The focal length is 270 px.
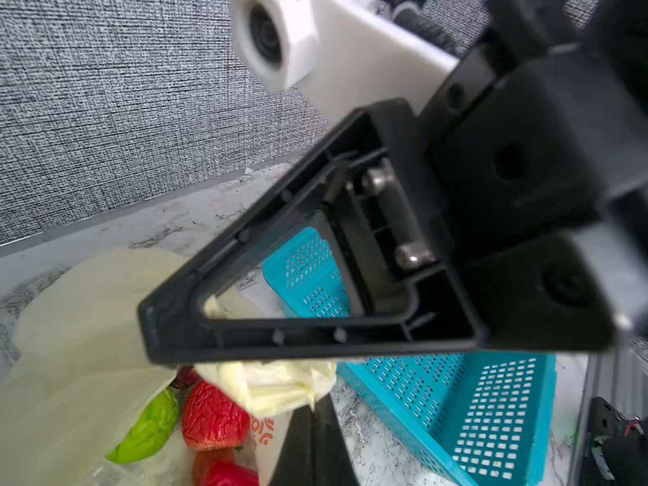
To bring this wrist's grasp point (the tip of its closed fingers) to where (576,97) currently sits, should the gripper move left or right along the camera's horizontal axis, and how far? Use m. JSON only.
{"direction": "right", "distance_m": 0.046}

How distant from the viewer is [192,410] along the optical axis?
9.90 inches

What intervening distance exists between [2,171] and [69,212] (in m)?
0.09

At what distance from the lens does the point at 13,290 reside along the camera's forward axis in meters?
0.31

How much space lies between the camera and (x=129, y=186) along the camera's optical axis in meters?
0.44

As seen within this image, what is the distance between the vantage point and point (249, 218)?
0.07 metres

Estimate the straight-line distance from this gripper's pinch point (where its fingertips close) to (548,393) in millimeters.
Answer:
381

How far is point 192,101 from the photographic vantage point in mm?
448

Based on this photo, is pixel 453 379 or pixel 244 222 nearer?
pixel 244 222

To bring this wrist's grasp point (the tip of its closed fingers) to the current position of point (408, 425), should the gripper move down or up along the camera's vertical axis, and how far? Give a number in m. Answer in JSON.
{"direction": "down", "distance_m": 0.111}

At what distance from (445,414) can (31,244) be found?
0.61 meters

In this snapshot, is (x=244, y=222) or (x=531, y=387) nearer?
(x=244, y=222)

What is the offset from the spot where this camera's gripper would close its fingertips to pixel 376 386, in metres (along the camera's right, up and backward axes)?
(0.057, -0.082, -0.177)

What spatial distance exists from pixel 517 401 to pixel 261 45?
43.4 centimetres

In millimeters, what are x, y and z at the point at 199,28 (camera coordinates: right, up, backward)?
(-187, 298, -396)

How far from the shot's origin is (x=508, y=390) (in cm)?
36.6

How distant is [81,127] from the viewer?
35.4cm

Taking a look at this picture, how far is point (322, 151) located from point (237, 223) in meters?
0.03

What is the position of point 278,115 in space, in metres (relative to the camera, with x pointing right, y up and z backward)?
(-0.105, 0.267, -0.607)

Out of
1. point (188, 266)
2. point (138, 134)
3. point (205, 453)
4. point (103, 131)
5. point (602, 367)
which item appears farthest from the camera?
point (602, 367)

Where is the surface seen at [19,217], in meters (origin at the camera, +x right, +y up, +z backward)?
(-0.428, 0.034, -0.354)

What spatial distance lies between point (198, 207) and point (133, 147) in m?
0.13

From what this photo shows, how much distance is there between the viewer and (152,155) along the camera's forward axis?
44.7 cm

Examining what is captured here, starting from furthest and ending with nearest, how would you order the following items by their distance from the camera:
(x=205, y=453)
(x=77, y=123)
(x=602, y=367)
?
(x=602, y=367) > (x=77, y=123) > (x=205, y=453)

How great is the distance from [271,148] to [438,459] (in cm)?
60.5

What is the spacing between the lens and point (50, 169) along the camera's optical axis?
0.35m

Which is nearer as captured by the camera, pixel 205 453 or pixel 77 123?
pixel 205 453
